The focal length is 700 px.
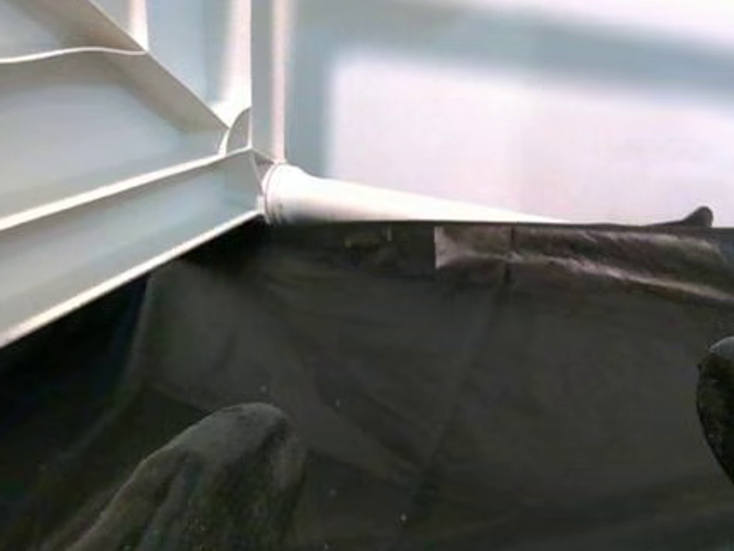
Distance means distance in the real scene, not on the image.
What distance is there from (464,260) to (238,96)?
0.625 feet

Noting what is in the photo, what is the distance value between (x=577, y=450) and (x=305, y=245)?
279 millimetres

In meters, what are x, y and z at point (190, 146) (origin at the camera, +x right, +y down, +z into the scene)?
(-0.109, -0.080, 0.456)

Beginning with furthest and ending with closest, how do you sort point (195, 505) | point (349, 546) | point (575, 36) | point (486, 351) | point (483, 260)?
point (575, 36) > point (483, 260) > point (486, 351) > point (349, 546) > point (195, 505)

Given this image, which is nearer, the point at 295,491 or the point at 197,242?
the point at 295,491

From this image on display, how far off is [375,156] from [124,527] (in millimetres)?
642

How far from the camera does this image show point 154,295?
380mm

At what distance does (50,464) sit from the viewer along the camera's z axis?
24.4 centimetres

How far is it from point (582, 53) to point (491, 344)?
1.156ft

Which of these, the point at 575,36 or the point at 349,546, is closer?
the point at 349,546

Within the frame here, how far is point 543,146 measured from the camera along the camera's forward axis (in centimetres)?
63.5

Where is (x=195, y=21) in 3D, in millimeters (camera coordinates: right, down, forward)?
(-100, -150, 436)

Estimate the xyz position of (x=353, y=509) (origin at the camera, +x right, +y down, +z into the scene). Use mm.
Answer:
(-4, 78, 229)

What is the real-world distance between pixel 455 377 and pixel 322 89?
44.4cm

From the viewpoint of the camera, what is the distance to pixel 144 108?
40.4 cm

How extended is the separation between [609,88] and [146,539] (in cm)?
61.3

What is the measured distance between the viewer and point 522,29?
0.614m

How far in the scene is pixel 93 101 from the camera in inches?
14.25

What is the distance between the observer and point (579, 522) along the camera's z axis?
8.77 inches

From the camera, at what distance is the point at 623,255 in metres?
0.417

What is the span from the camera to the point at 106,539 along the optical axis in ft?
0.224

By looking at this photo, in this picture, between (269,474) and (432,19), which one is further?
(432,19)

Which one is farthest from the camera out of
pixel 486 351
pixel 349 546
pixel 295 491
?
pixel 486 351
